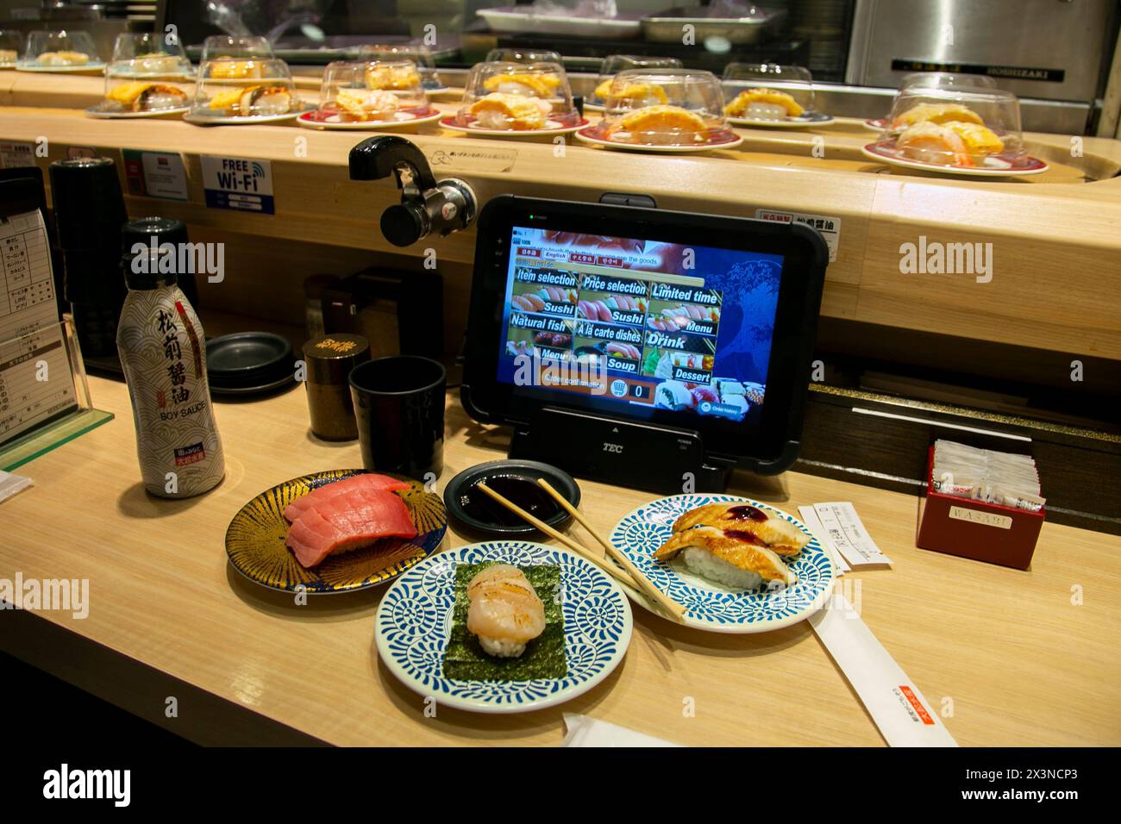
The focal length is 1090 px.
What's the camera's distance to the blue floral patterned plate at [432, 628]? Answer in meters. Seen from the camera, the blue floral patterned plate at [432, 628] lies at a depth of 0.645 m.
which is deeper the gold patterned plate at [335, 571] or the point at [598, 192] Out of the gold patterned plate at [335, 571] and the point at [598, 192], the one further from the camera is the point at [598, 192].
Compute the norm of the vector from the point at [602, 291] to the tablet stand at [620, 451]. Answer in meters. distance from the point at [602, 291] to the tablet stand at [620, 451] is roughly 0.119 m
Determine whether the tablet stand is positioned at a distance of less than 0.6 m from the camera. Yes or no? no
